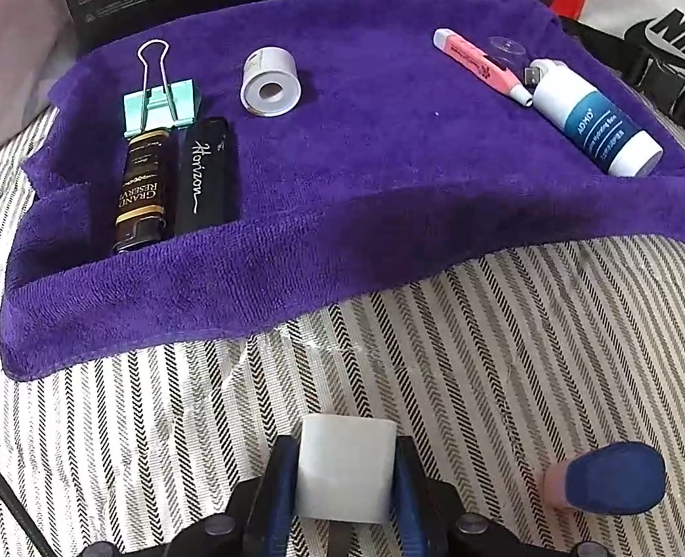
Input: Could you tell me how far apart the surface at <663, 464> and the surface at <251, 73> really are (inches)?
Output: ~9.2 in.
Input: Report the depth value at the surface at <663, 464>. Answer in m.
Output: ~0.084 m.
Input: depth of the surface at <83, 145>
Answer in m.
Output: ~0.167 m.
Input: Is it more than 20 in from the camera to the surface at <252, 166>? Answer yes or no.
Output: No.
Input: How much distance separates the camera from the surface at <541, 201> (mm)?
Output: ~134 mm.
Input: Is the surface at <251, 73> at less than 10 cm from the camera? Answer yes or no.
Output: No.
